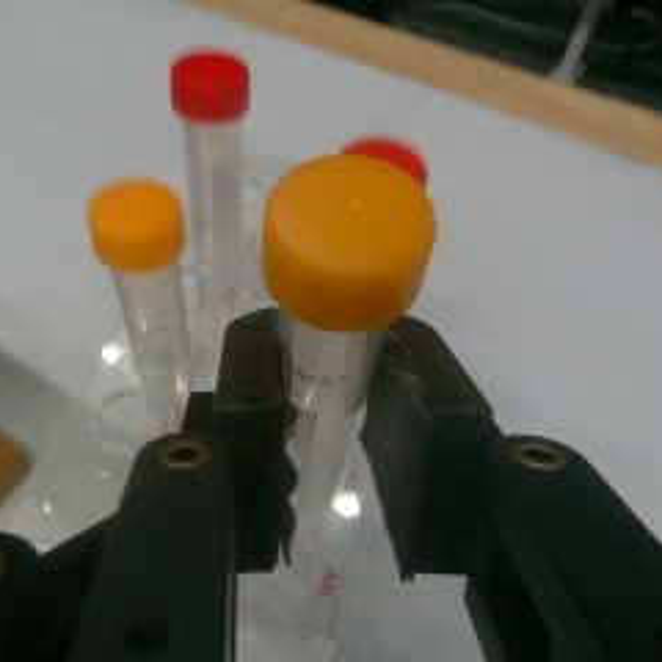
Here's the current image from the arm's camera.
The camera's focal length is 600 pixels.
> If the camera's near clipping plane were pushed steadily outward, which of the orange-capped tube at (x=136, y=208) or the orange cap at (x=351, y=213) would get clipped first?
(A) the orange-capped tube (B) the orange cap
B
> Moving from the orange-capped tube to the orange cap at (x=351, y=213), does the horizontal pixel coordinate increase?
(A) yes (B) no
A
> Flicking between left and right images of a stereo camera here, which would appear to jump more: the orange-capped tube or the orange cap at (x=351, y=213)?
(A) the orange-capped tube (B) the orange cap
B
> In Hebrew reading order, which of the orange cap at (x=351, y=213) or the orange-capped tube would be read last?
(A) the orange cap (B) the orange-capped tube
B
